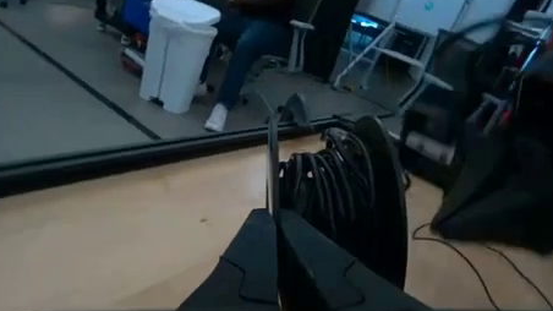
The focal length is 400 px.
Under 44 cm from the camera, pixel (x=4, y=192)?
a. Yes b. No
a
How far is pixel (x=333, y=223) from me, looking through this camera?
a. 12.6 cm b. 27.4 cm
a
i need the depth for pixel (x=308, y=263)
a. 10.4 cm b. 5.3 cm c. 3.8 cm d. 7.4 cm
d
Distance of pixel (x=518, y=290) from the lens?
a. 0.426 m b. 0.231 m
a
